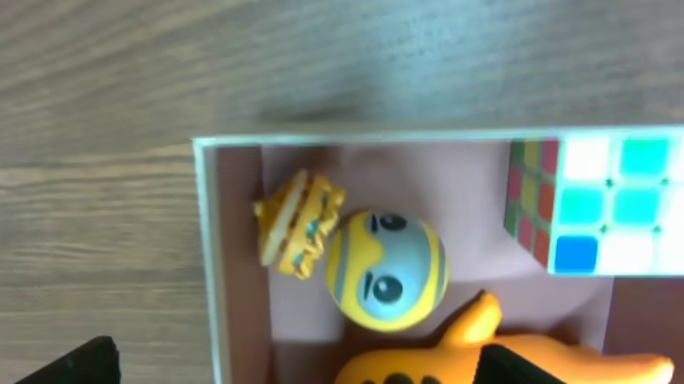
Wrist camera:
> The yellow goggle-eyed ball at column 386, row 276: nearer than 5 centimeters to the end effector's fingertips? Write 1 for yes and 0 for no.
0
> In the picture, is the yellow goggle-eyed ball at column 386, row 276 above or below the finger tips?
above
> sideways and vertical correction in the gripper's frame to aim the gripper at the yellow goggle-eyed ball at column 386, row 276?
right 3.7 centimeters and down 3.2 centimeters
